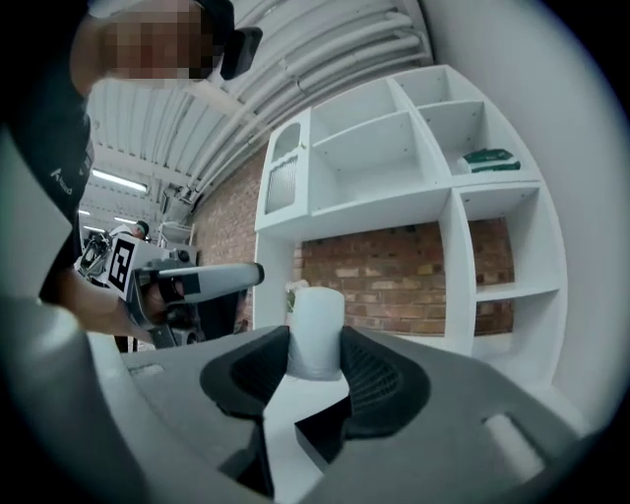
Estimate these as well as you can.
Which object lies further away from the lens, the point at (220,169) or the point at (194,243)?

the point at (194,243)

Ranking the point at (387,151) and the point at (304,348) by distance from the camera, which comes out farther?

the point at (387,151)

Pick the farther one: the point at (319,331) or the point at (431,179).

the point at (431,179)

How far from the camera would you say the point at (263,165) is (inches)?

~54.8in

